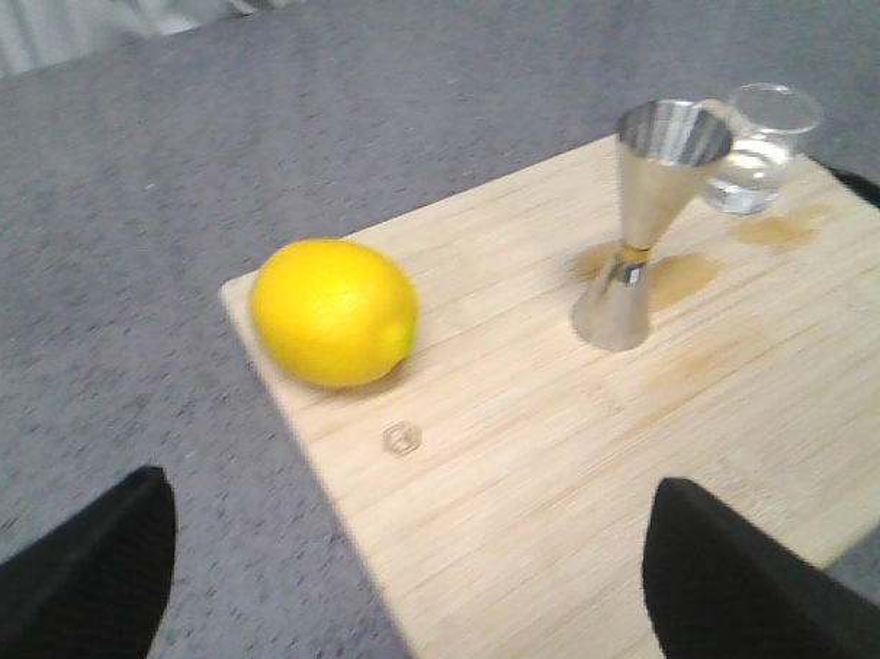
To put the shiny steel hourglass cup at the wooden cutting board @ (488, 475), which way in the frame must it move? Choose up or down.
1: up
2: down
2: down
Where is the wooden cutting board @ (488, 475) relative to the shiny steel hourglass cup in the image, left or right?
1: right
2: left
2: left
